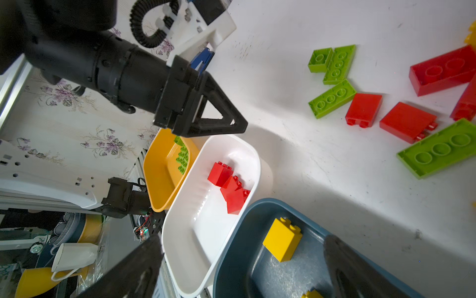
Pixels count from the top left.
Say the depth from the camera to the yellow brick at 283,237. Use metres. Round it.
0.22 metres
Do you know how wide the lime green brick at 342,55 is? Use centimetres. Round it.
4 centimetres
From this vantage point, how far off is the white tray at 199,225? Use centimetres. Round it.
37 centimetres
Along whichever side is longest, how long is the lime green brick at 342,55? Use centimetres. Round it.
7 centimetres
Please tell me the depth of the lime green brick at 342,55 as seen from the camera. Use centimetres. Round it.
28 centimetres
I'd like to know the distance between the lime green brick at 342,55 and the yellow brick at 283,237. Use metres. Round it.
0.29 metres
